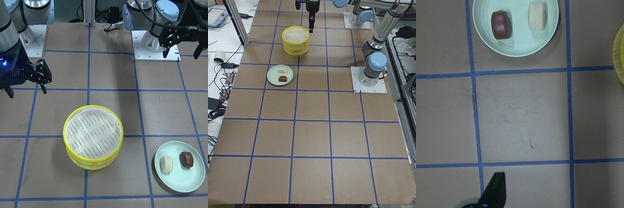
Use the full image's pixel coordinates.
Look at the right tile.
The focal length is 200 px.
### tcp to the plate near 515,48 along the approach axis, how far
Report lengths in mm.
353 millimetres

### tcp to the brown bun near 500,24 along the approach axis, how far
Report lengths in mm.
320 millimetres

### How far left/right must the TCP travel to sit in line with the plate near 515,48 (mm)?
left by 96 millimetres

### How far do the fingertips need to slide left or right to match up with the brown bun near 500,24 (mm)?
left by 124 millimetres

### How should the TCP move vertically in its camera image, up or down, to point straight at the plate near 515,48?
up

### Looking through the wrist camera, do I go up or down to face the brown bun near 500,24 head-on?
up

